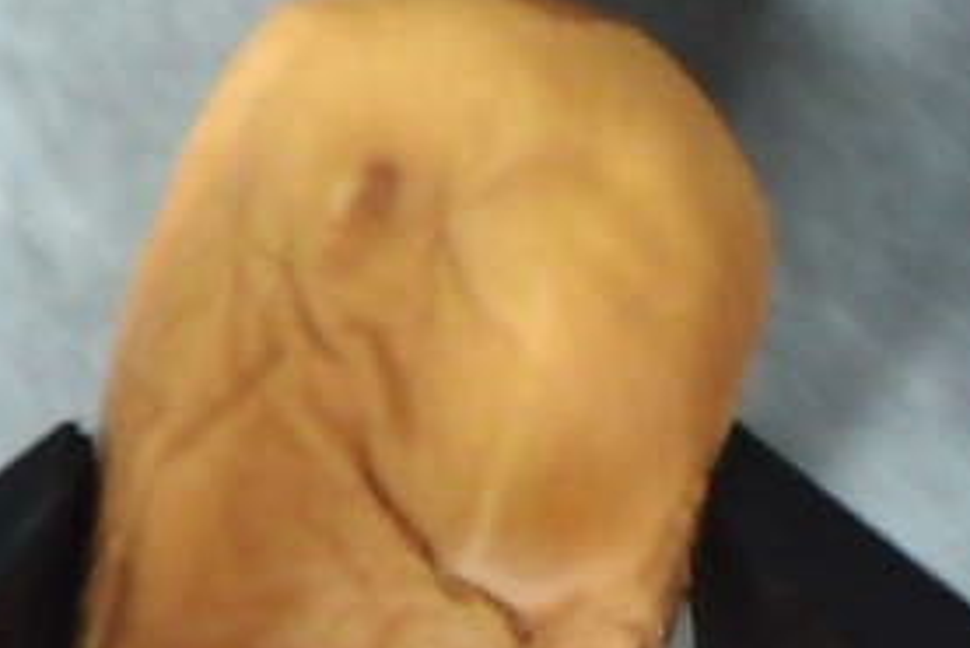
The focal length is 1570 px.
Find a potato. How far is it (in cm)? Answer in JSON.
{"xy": [407, 415], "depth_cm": 10.1}
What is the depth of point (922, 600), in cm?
9.2
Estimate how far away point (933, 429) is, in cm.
14.3
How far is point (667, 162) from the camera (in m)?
0.108
